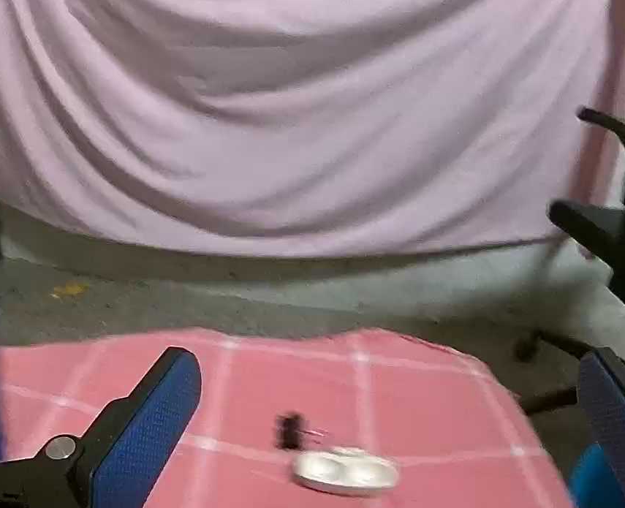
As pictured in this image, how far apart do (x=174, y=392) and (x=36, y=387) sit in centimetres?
24.8

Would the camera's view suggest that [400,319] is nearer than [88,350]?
No

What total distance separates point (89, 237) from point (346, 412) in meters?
1.09

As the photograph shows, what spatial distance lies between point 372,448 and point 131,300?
41.99 inches

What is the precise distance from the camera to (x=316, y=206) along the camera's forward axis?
1.06 meters

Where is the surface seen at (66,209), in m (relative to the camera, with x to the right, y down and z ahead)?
(-0.627, -0.099, 1.010)

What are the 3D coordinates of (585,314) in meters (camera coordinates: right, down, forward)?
(0.872, 0.212, 1.256)

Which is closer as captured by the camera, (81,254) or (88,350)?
(88,350)

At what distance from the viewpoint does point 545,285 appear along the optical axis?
121.3 centimetres

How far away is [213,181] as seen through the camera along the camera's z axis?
1.02 meters

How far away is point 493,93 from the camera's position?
0.95m

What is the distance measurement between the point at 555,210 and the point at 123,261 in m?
1.10

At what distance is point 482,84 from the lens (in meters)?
0.94

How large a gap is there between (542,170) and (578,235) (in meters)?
0.38

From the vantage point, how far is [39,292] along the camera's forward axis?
113.7 cm

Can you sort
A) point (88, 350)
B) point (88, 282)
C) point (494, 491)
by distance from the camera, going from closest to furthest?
point (494, 491) → point (88, 350) → point (88, 282)

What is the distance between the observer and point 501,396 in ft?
1.09

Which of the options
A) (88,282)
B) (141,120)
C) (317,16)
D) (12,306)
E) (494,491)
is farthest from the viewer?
(88,282)

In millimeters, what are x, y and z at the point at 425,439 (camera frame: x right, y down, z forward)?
(74, 129, 284)

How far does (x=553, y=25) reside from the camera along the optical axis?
2.838ft

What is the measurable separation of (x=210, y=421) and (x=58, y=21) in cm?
101.1

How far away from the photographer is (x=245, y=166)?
1014mm
